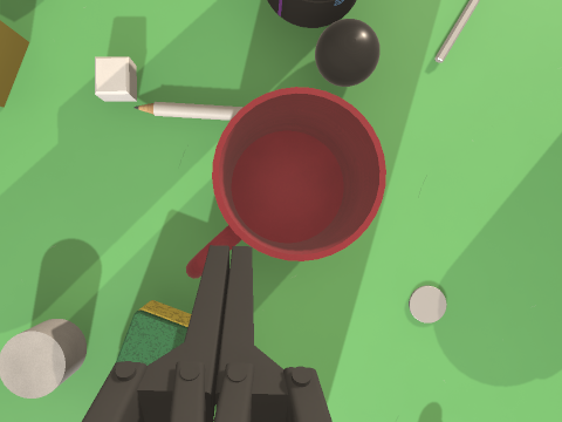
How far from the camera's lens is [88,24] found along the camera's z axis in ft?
0.921

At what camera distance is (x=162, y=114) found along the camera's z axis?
27.5 centimetres

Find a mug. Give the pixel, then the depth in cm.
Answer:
(295,176), 28.2 cm

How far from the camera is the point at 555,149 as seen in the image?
29.5 cm

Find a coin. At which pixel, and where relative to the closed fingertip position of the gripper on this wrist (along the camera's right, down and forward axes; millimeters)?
(427,304), offset (114, 44, 140)

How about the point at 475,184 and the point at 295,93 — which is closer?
the point at 295,93

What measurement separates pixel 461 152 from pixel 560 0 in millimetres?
123

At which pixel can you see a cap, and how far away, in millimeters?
(41, 358), 246 millimeters

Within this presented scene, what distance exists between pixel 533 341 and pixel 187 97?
0.923 feet

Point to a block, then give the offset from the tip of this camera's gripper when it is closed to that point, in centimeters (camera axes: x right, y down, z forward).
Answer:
(115,79), offset (-8.6, -10.0, 11.5)

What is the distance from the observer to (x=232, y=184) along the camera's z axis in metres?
0.280

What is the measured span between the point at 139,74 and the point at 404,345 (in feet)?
0.826

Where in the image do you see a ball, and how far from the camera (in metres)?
(347, 52), 0.250 metres

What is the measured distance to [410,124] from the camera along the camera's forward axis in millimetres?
290

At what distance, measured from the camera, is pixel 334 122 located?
22.8 cm

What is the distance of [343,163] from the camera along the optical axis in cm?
27.0

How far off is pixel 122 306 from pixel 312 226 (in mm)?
136

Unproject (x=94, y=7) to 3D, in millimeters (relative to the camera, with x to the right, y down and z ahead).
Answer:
(-125, -136, 281)

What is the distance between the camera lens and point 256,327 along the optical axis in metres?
0.283

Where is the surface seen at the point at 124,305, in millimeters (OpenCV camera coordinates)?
(-103, 62, 279)
